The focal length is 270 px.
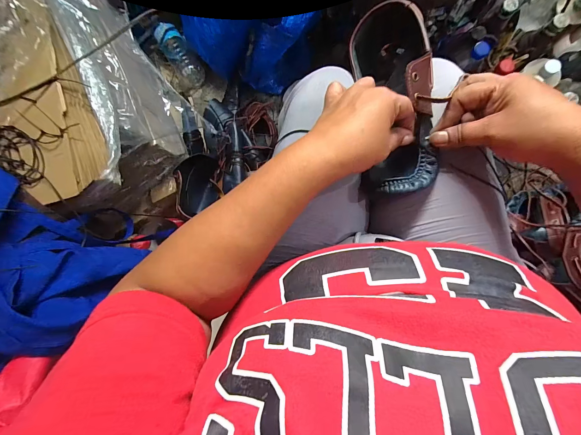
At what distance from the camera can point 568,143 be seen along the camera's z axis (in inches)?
7.90

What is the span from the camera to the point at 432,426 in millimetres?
117

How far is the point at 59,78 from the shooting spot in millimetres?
371

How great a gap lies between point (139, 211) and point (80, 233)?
22.6cm

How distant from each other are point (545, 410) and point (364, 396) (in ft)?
0.240

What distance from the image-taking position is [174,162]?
587 mm

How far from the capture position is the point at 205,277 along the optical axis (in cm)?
21.3

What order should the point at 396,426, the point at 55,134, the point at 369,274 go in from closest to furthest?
1. the point at 396,426
2. the point at 369,274
3. the point at 55,134

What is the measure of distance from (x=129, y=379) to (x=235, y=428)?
0.083 metres

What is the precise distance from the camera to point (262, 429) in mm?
113

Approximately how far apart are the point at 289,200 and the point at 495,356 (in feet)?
0.530

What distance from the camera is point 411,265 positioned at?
204mm

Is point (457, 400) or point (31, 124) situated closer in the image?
point (457, 400)

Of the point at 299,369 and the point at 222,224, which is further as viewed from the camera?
the point at 222,224

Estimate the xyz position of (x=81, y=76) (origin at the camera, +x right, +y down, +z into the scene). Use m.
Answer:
(-0.311, -0.210, 0.394)

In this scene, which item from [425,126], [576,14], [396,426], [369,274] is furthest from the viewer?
[576,14]

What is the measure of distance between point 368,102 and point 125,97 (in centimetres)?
40.9

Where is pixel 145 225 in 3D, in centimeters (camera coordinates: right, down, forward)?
(-33.8, 1.8, 61.7)

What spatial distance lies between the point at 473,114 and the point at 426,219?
0.118 meters

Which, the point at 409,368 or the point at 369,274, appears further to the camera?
the point at 369,274

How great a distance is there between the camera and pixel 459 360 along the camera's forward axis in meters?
0.133

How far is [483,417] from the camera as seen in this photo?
0.383 ft

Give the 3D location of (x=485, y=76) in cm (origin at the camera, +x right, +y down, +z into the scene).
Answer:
(19.2, -13.9, 26.1)
